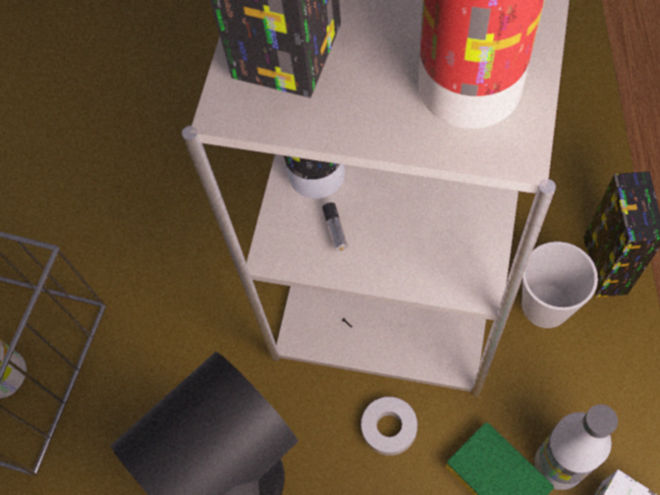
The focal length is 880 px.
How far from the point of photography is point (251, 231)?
1211mm

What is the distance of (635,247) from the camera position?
0.998m

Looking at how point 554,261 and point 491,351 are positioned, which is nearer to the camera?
point 491,351

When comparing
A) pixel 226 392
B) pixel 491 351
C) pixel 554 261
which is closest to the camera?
pixel 226 392

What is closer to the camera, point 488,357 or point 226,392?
point 226,392

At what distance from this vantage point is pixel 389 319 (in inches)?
44.63

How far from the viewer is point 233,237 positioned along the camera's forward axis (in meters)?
0.795

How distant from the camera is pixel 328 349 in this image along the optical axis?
1.122m

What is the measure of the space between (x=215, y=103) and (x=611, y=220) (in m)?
0.581

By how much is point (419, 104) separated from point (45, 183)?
2.560ft

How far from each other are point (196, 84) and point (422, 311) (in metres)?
0.491

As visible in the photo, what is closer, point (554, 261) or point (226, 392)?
point (226, 392)

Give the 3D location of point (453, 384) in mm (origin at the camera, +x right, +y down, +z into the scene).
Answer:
(154, 171, 1093)

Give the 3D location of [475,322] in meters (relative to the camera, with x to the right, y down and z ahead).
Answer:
(0.187, 0.096, 1.125)

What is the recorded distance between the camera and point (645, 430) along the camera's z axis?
1067 millimetres

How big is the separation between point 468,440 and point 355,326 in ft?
0.673

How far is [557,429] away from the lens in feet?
3.063

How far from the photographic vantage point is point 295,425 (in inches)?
43.15

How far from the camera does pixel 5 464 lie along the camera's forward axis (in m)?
1.091

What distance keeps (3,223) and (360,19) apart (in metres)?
0.754

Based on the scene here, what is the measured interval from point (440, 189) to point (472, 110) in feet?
0.995

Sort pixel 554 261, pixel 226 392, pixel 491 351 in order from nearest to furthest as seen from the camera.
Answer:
1. pixel 226 392
2. pixel 491 351
3. pixel 554 261

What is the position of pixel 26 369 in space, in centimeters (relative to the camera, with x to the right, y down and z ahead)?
(-39.1, 15.7, 114.0)
